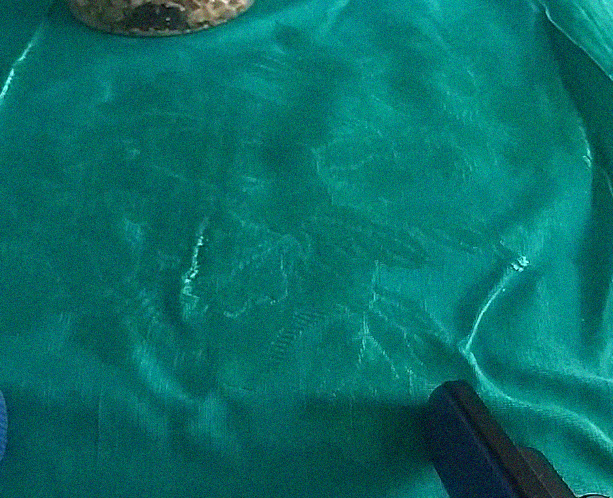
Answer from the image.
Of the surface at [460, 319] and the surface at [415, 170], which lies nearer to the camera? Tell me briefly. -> The surface at [460, 319] is nearer.
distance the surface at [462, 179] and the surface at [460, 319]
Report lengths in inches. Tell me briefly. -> About 1.9 inches.
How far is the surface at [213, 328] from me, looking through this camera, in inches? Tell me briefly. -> 5.1 inches or so.
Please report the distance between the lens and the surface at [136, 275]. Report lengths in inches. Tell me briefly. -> The surface at [136, 275] sits about 5.3 inches away.
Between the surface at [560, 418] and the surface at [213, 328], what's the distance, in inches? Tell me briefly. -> Around 3.3 inches.
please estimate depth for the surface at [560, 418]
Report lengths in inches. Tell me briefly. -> The surface at [560, 418] sits about 4.8 inches away.
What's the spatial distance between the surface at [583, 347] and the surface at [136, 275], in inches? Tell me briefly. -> Close to 4.5 inches.
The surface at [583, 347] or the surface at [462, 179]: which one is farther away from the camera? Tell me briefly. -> I'd go with the surface at [462, 179].
